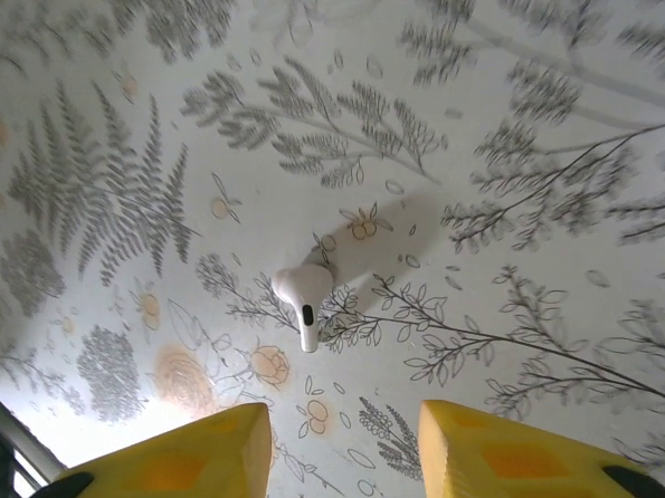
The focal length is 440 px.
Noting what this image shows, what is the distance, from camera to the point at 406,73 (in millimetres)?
129

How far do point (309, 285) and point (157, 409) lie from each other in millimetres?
129

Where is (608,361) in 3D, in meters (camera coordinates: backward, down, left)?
(-0.111, 0.029, -0.072)

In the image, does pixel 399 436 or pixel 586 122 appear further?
pixel 399 436

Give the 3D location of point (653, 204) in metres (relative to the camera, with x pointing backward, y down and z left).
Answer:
(-0.102, -0.011, -0.076)

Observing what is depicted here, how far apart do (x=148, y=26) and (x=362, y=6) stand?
0.332 feet

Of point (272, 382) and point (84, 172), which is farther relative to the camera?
point (84, 172)

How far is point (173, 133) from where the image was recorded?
0.601 feet

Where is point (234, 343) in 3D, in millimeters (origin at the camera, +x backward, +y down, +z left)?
(-181, 39, 41)

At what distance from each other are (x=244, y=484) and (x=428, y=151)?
0.098m

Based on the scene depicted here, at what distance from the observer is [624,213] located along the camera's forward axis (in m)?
0.105

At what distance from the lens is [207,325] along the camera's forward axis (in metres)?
0.189

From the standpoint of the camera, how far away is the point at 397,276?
13.9 cm

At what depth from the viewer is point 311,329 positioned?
147 mm

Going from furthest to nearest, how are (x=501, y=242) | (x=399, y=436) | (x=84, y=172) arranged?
1. (x=84, y=172)
2. (x=399, y=436)
3. (x=501, y=242)

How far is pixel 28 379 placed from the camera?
0.287m

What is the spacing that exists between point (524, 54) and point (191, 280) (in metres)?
0.150

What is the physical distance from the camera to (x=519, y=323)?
0.121 meters

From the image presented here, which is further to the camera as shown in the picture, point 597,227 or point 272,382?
point 272,382

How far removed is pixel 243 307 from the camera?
17.6 cm

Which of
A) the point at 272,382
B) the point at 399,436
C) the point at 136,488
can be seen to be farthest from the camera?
the point at 272,382

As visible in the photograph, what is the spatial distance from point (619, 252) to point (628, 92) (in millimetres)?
38

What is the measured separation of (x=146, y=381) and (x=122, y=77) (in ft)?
0.474
